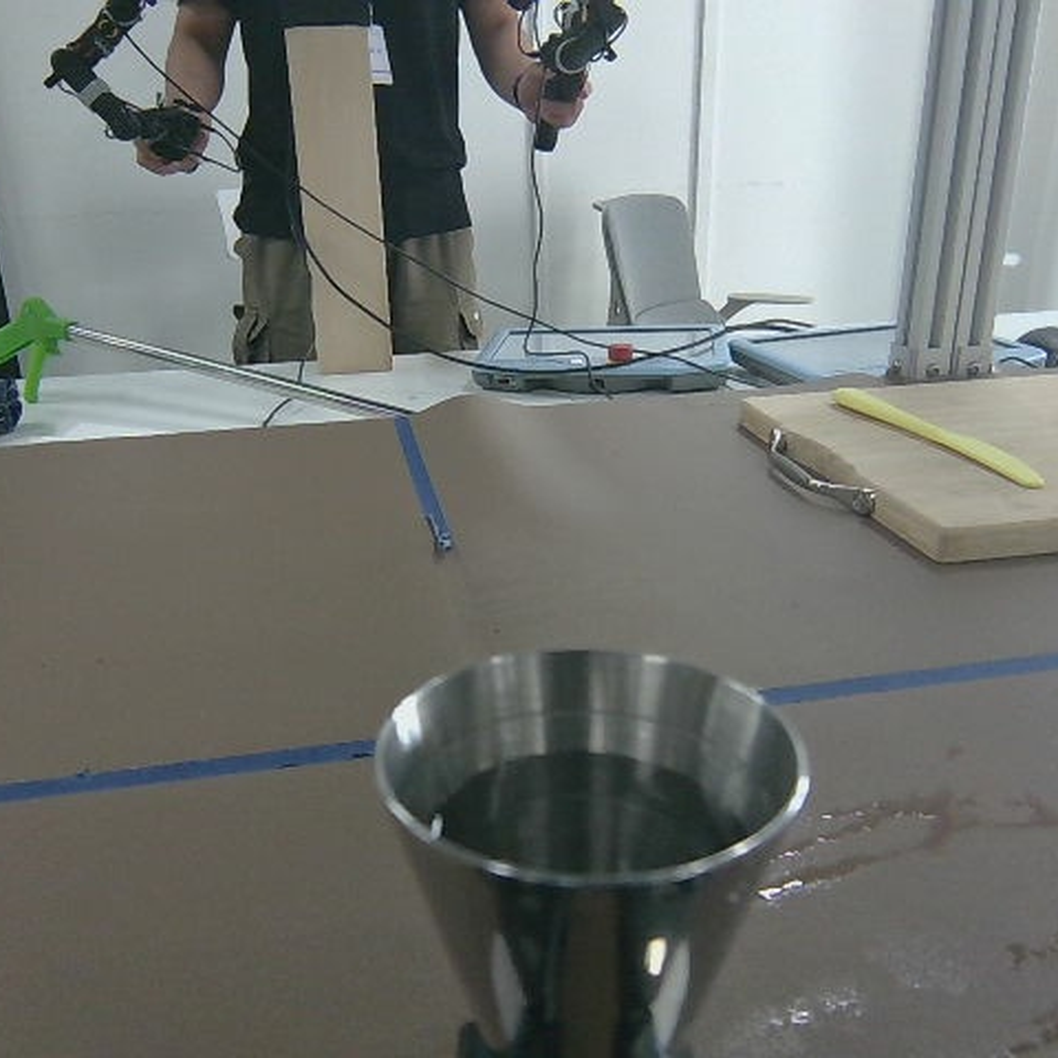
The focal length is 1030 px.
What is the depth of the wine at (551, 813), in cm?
19.6
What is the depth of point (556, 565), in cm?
47.0
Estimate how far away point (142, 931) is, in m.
0.266
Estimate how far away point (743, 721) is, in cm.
19.6
